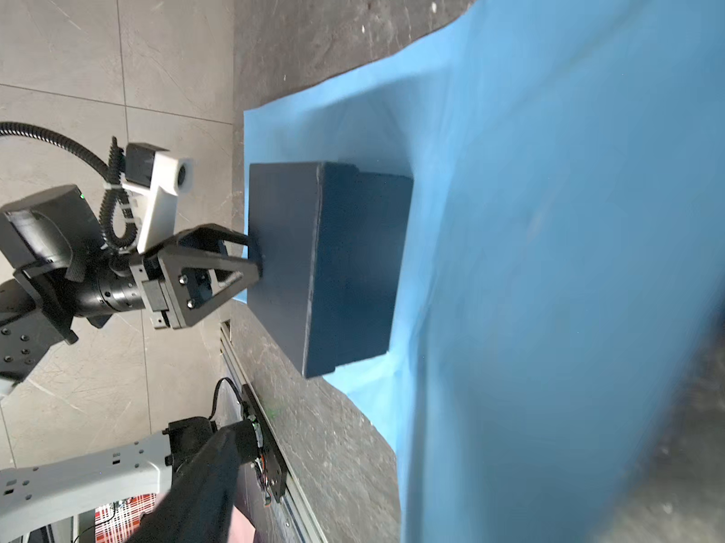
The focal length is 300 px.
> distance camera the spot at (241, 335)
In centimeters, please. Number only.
60.1
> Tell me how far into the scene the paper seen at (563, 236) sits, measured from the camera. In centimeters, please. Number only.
14.9
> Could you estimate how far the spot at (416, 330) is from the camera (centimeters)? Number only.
22.2
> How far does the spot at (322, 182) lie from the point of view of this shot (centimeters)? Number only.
17.3
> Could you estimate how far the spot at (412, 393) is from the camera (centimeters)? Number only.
22.9
